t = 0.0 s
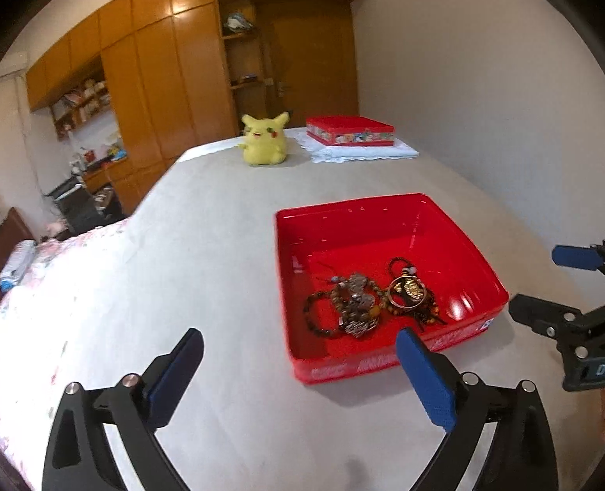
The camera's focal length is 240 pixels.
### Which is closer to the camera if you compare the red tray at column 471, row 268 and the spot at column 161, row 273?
The red tray at column 471, row 268.

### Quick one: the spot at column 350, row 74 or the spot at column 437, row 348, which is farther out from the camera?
The spot at column 350, row 74.

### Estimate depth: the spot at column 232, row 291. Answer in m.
Approx. 0.322 metres.

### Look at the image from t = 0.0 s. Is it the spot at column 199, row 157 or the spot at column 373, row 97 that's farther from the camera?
The spot at column 373, row 97.

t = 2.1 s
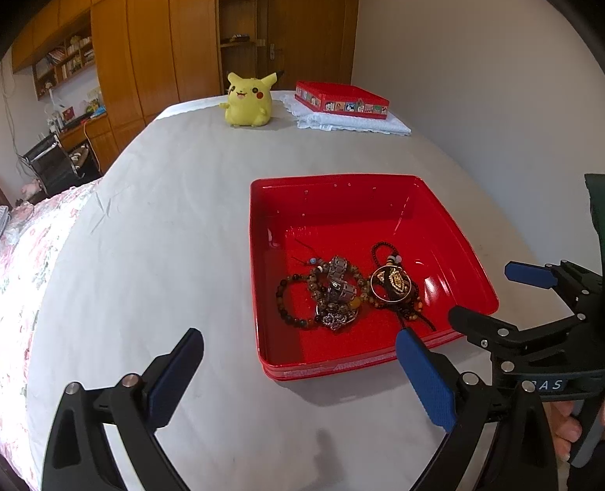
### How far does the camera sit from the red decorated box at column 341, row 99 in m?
Approx. 0.595 metres.

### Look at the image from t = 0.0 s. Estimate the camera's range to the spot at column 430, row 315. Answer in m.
Approx. 0.259 metres.

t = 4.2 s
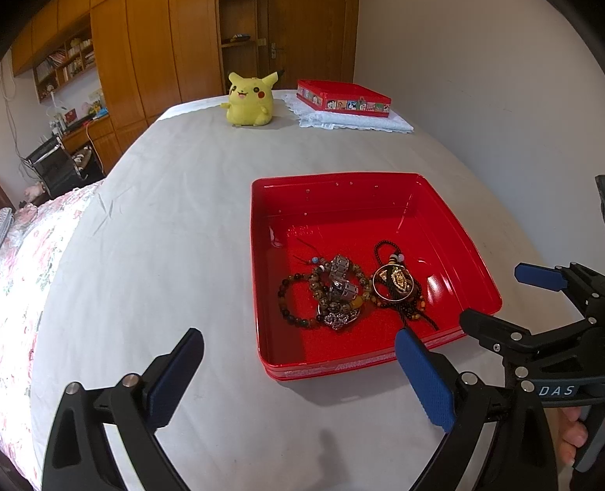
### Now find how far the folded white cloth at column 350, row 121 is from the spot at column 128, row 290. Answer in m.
Approx. 0.638 metres.

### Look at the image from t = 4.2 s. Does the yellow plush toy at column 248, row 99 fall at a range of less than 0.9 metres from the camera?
Yes.

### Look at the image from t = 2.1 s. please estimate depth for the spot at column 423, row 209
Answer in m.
Approx. 0.328 metres.

